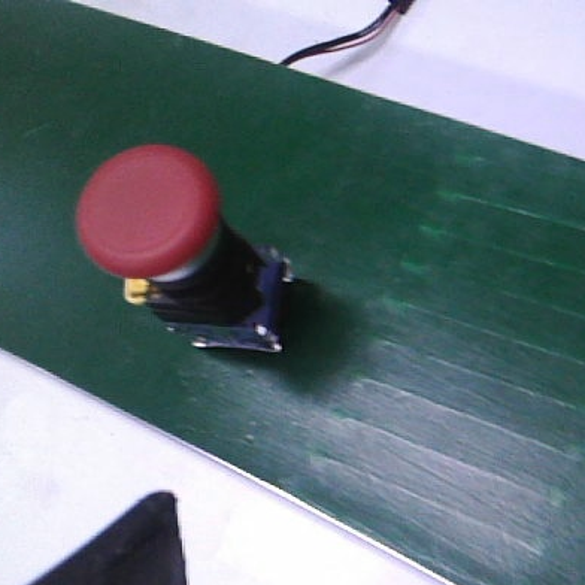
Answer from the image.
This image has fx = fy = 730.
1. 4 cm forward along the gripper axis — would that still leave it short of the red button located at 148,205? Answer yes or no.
yes
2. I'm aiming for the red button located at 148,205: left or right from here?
left
